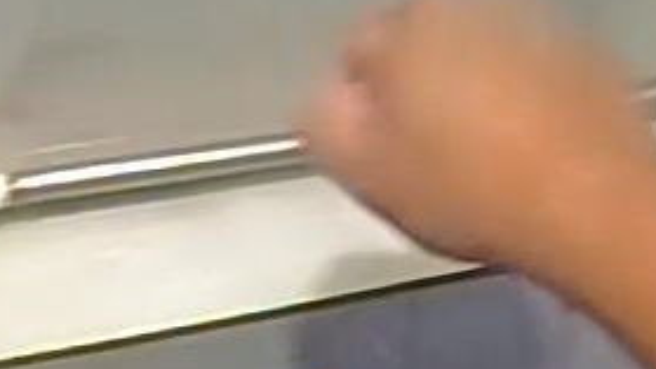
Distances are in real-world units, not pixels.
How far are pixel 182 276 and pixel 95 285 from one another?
0.139ft

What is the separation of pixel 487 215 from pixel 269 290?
0.973ft

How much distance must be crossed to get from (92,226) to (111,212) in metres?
0.011

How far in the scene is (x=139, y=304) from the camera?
0.675 m

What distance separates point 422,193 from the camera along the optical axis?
414 mm

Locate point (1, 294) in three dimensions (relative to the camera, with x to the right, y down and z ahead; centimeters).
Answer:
(-15.7, 5.3, 65.9)

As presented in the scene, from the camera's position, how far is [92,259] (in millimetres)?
669

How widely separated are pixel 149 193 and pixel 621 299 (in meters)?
0.355

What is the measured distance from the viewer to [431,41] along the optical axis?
413mm

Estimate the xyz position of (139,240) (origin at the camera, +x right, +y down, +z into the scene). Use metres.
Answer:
(-0.092, 0.027, 0.673)

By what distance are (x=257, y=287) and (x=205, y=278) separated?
0.085 ft

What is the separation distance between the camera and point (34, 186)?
25.37 inches

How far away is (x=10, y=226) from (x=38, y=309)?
1.73 inches

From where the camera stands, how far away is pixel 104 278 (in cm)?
67.2

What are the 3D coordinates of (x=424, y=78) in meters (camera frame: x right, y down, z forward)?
(0.029, -0.032, 0.415)

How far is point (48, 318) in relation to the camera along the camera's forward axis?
67.1 cm

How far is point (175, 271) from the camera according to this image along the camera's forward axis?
67.7 cm

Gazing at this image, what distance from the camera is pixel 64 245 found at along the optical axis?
0.664m
